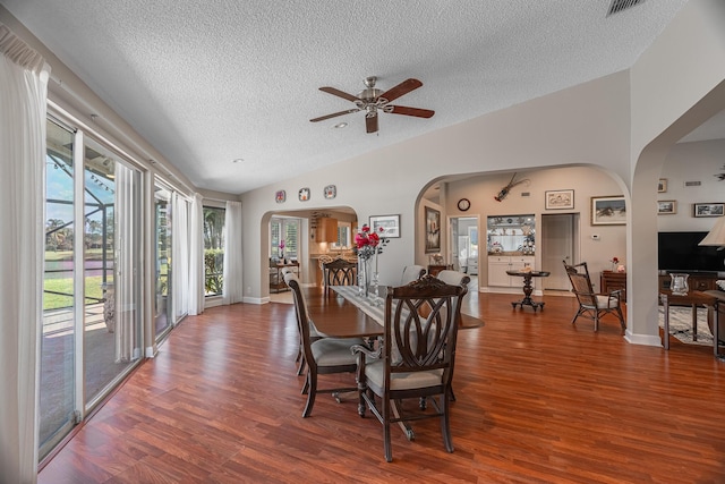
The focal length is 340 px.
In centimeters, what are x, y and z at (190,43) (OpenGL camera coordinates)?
(-115, 132, -224)

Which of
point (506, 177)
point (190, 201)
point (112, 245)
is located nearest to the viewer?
point (112, 245)

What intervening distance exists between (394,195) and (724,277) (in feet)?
20.5

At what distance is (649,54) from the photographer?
139 inches

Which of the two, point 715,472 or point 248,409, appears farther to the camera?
point 248,409

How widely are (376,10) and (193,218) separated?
499 cm

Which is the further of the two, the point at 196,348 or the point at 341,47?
the point at 196,348

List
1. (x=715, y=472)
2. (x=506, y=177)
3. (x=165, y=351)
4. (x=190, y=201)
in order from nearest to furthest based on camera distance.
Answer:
(x=715, y=472), (x=165, y=351), (x=190, y=201), (x=506, y=177)

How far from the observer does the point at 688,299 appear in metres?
3.95

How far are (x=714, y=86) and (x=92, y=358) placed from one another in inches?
209

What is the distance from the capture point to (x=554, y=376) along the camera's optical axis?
3189 mm

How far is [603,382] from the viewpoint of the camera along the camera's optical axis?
305 cm

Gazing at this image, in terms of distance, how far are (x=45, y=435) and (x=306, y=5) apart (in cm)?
318

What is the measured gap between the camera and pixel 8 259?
148 centimetres

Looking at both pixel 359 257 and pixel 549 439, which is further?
pixel 359 257

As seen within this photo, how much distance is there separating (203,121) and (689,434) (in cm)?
478

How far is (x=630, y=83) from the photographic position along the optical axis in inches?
162

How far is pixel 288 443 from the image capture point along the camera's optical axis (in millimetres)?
2135

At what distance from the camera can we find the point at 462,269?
10547mm

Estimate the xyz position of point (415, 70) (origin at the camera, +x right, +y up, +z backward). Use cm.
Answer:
(51, 165, -324)

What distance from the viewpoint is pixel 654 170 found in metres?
4.00

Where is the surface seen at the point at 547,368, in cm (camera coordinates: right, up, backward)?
(187, -128, -339)

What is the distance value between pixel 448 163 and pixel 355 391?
3624mm
